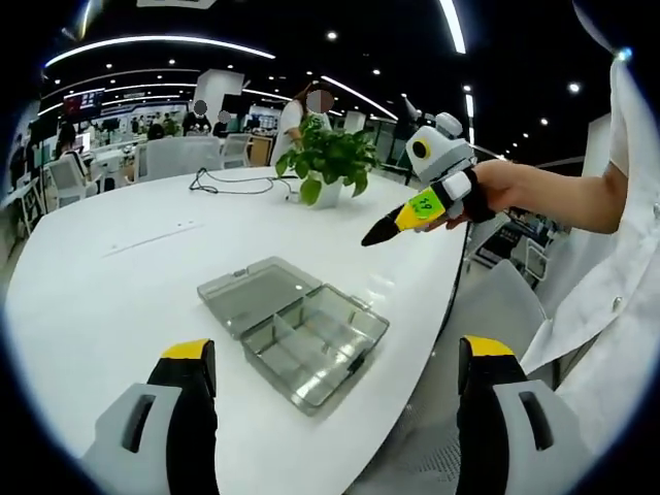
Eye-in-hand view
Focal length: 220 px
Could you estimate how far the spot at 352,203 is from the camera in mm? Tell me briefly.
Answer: Close to 898 millimetres.
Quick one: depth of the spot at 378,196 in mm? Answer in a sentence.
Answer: The camera is 1144 millimetres from the spot at 378,196.
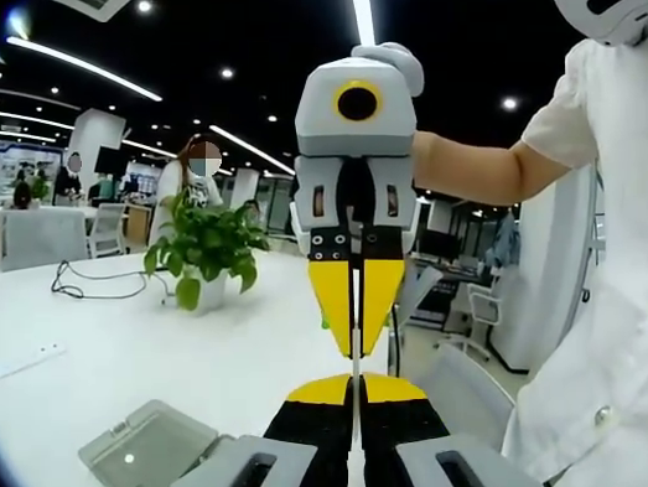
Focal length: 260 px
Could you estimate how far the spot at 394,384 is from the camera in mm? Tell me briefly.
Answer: Close to 89 millimetres.
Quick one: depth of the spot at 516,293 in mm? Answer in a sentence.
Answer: The camera is 2009 millimetres from the spot at 516,293.
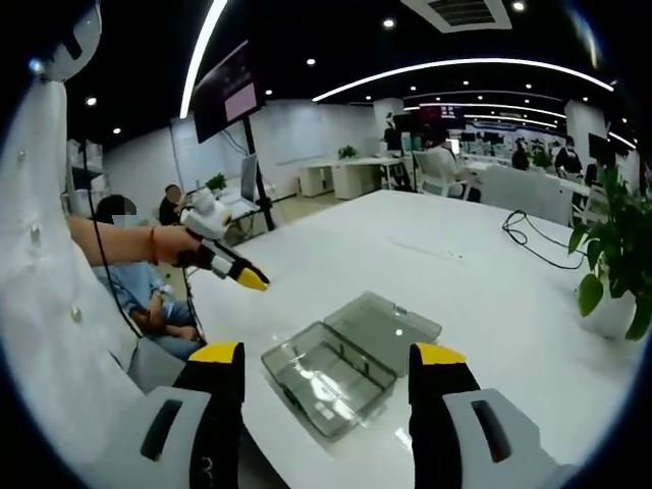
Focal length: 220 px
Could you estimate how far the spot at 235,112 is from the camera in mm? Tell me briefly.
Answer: Close to 729 millimetres.
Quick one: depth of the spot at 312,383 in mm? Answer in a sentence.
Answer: The camera is 275 millimetres from the spot at 312,383.
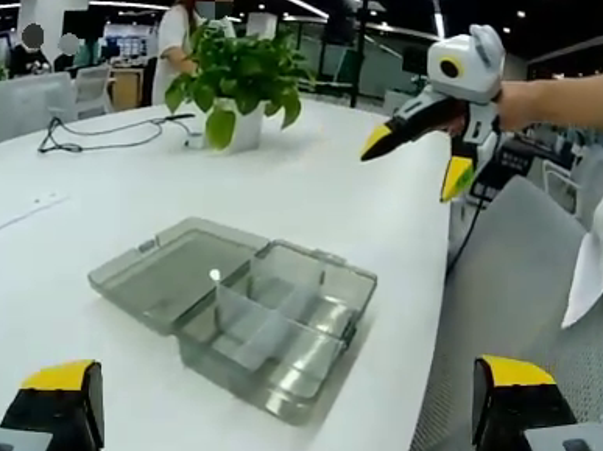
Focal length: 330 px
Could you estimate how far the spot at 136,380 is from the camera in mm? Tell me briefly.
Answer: Close to 214 millimetres.
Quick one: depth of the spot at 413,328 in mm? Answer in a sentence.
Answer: The camera is 317 millimetres from the spot at 413,328.
